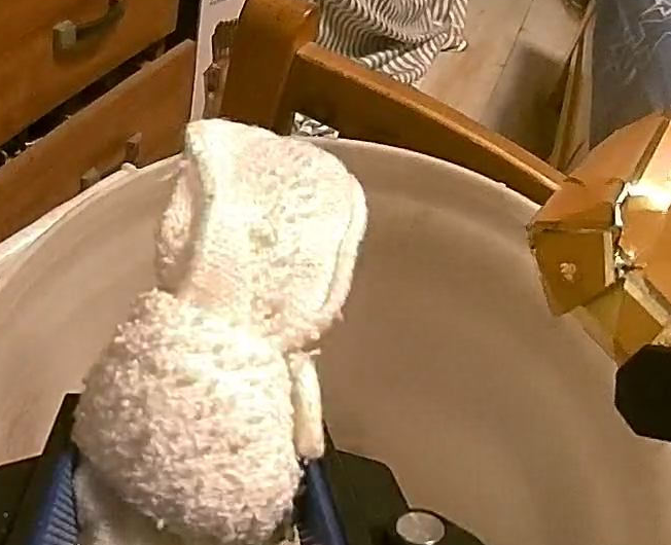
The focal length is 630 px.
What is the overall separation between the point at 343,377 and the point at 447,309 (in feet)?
0.20

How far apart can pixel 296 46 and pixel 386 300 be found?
0.387 ft

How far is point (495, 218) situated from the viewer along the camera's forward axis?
0.738 ft

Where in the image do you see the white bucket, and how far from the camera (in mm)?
(515, 362), 242 mm

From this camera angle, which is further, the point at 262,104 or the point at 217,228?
the point at 262,104

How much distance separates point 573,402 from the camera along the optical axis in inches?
8.93

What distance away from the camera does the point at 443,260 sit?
24.0 cm

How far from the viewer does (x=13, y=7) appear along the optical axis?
0.45m

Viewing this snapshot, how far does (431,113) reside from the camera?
0.891 feet

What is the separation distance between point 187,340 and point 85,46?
1.942 ft

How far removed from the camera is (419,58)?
125.1cm

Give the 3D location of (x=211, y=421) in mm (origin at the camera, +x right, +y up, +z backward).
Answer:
(-16, -20, -83)

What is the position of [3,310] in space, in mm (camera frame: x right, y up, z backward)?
(-79, -9, -137)

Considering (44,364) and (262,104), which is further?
(262,104)

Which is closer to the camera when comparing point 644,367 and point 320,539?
point 320,539

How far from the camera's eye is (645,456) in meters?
0.20

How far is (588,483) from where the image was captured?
8.68 inches

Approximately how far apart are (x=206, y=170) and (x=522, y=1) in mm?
1954
